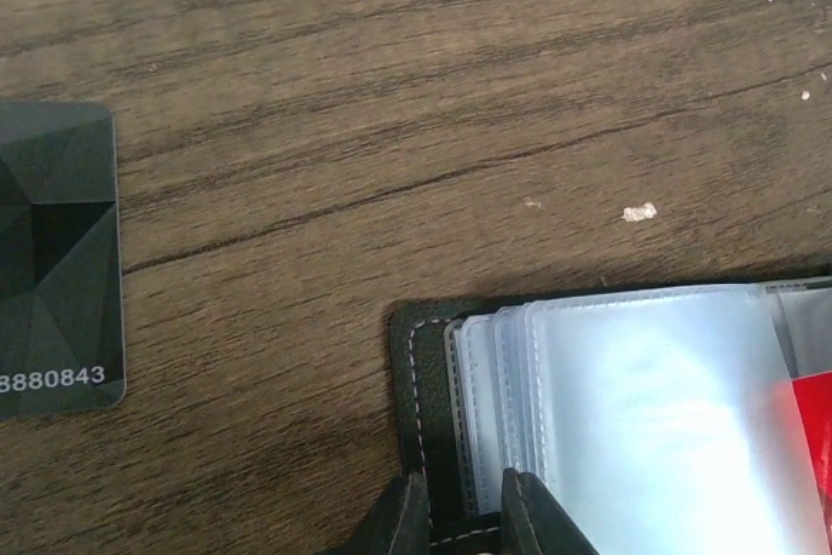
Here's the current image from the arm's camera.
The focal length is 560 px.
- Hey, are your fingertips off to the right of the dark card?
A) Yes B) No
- A
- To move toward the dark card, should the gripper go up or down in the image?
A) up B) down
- A
